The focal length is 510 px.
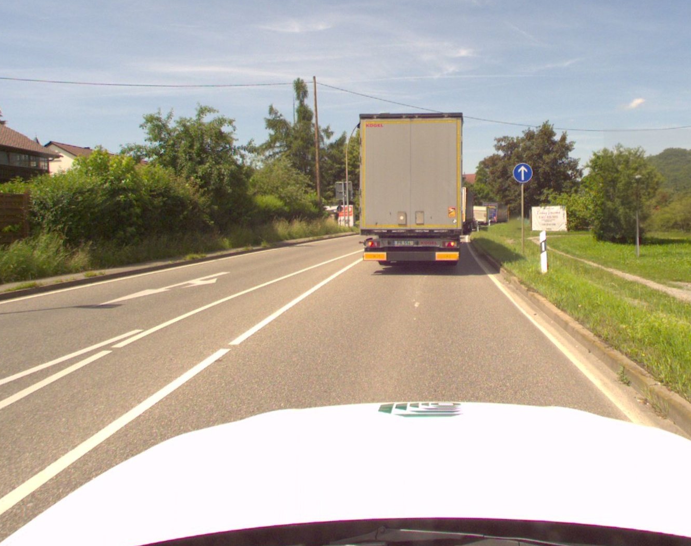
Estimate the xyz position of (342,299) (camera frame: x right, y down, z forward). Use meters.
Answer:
(0.00, 0.45, 9.32)

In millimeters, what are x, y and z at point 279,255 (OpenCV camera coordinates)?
(-2310, -696, 19211)

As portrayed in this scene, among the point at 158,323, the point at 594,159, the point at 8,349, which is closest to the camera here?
the point at 8,349

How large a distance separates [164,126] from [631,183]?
19407 mm

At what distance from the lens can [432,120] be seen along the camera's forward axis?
39.0 feet

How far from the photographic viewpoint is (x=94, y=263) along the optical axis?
48.3ft

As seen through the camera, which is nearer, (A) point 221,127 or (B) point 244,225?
(A) point 221,127

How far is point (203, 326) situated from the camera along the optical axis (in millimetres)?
7296

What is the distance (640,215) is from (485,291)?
10457 mm

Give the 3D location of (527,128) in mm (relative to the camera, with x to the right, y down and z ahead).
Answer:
(15418, -11921, 39866)

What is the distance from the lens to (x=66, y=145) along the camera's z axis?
70906 mm

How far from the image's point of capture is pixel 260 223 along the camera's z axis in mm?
27676

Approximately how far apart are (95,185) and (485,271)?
11.1 metres

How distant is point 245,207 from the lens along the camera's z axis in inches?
1009

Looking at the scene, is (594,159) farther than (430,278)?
Yes

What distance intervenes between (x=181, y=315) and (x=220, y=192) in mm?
15734

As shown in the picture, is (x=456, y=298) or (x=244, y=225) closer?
(x=456, y=298)

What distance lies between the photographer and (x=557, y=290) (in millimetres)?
7956

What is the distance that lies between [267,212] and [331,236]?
4.86 metres

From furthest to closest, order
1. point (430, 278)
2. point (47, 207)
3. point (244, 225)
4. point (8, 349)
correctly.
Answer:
point (244, 225)
point (47, 207)
point (430, 278)
point (8, 349)

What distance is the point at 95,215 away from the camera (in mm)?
15318

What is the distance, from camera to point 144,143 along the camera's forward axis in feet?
74.6

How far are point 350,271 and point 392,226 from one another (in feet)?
6.27
